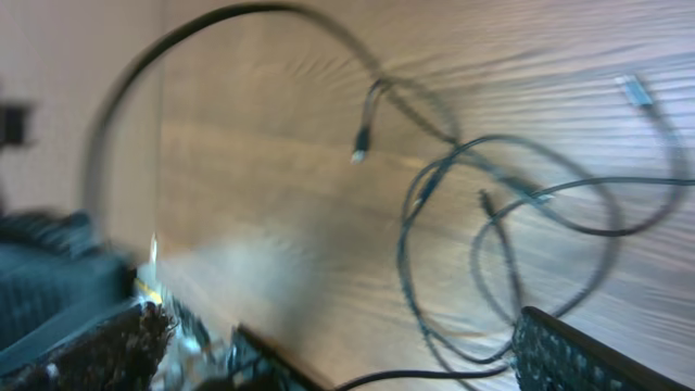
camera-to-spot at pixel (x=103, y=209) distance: 83.5cm
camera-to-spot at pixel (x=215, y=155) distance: 70.9cm
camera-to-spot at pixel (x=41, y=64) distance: 71.0cm
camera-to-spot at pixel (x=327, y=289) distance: 52.2cm
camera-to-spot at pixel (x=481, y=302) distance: 37.4cm
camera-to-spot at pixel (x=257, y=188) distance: 62.3cm
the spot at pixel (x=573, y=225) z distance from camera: 31.6cm
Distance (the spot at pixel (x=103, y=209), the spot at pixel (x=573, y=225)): 93.9cm
